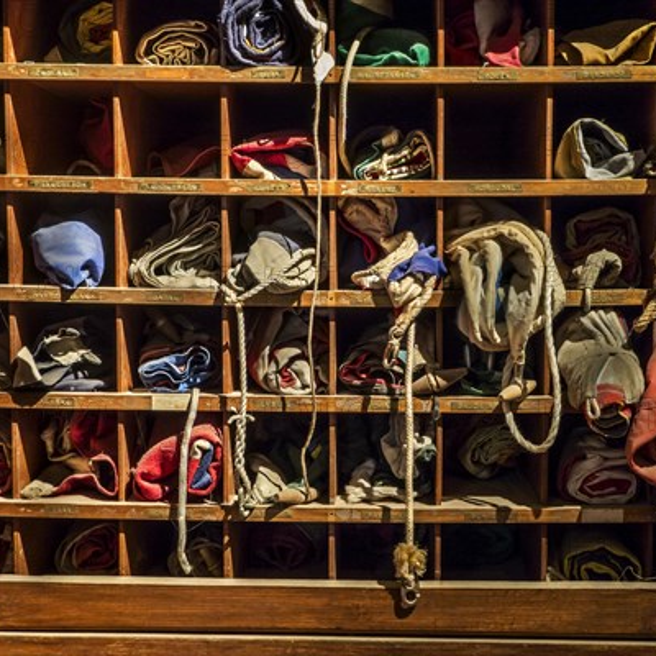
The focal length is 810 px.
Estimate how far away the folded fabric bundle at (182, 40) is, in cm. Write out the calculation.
Opposite edges: (135, 49), (219, 49)
True span ≈ 21.6 cm
Span in pixels = 219 − 135 = 84 px
Distance from the camera = focal length × true span ÷ span in pixels = 810 × 21.6 ÷ 84 = 208.3 cm
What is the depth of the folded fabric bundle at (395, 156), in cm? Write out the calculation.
Opposite edges: (346, 154), (434, 154)
True span ≈ 22.8 cm
Span in pixels = 434 − 346 = 88 px
Distance from the camera = focal length × true span ÷ span in pixels = 810 × 22.8 ÷ 88 = 209.9 cm
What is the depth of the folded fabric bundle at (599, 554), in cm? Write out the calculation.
Opposite edges: (556, 560), (640, 560)
True span ≈ 22.1 cm
Span in pixels = 640 − 556 = 84 px
Distance from the camera = focal length × true span ÷ span in pixels = 810 × 22.1 ÷ 84 = 213.1 cm
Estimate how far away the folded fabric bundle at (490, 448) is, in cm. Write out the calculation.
Opposite edges: (462, 468), (512, 435)
True span ≈ 16.6 cm
Span in pixels = √((512 − 462)² + (468 − 435)²) = 60 px
Distance from the camera = focal length × true span ÷ span in pixels = 810 × 16.6 ÷ 60 = 224.1 cm
